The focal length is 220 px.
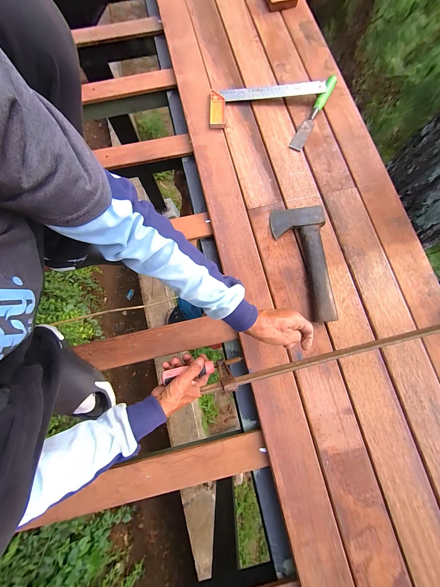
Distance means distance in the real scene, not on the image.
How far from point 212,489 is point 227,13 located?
10.120ft

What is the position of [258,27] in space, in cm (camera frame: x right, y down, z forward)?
(11.6, -79.3, 64.1)

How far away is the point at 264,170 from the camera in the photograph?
21.10 inches

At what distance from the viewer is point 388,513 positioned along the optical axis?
383mm

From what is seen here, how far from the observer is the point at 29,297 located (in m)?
0.213

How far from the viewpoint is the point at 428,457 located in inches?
15.69

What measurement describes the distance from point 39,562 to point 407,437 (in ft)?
7.810

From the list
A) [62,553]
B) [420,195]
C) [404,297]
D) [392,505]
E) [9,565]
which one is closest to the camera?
[392,505]

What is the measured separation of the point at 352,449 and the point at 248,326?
32.8 cm

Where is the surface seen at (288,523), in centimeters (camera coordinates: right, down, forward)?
(11.9, 40.0, 37.5)

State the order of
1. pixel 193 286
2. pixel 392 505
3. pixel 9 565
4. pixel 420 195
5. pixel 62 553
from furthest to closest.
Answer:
pixel 62 553 → pixel 9 565 → pixel 420 195 → pixel 392 505 → pixel 193 286

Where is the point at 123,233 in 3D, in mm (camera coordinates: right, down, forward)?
(-107, -67, 237)

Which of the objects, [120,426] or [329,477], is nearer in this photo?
[120,426]

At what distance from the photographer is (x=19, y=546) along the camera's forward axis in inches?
51.17

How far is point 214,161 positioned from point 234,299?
1.398ft

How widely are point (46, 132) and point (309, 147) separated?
59.4 centimetres

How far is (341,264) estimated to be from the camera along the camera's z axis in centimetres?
48.1

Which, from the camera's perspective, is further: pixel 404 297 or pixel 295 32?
pixel 295 32

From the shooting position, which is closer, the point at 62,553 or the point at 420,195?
the point at 420,195

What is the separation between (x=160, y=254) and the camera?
0.272 m

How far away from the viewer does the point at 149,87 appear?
0.640m

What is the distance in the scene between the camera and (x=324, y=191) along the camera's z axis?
524 millimetres

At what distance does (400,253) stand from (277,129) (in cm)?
43.0
